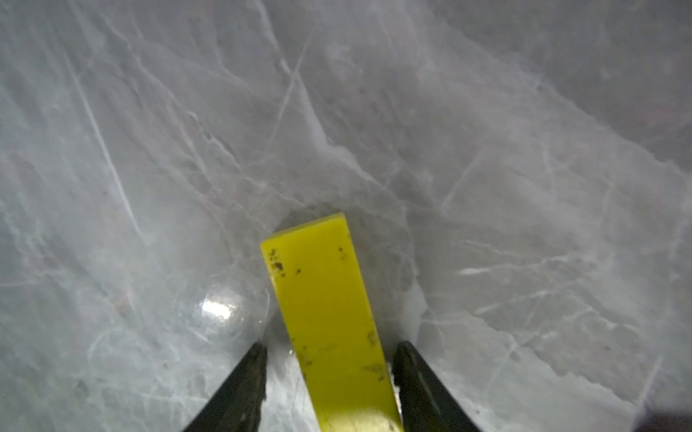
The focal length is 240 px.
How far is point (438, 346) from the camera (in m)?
0.094
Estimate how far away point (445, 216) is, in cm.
8.7
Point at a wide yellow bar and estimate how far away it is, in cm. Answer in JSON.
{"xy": [308, 254], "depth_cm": 7.6}
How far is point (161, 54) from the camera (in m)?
0.081
